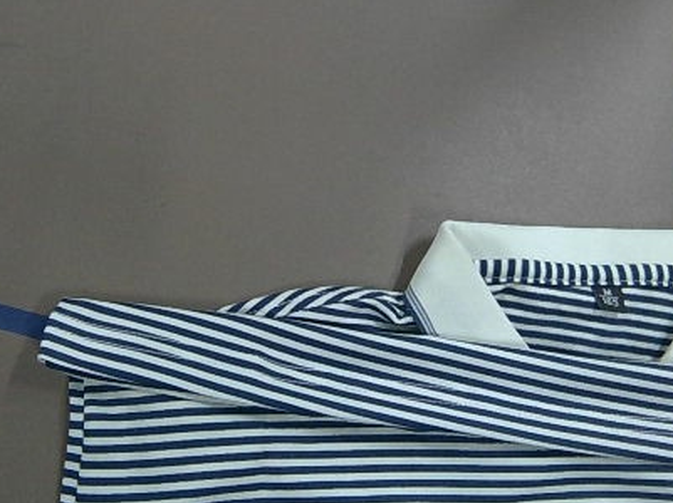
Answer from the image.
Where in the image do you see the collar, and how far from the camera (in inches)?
(584, 243), 15.5 in

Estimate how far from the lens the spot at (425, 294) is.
Close to 14.1 in.

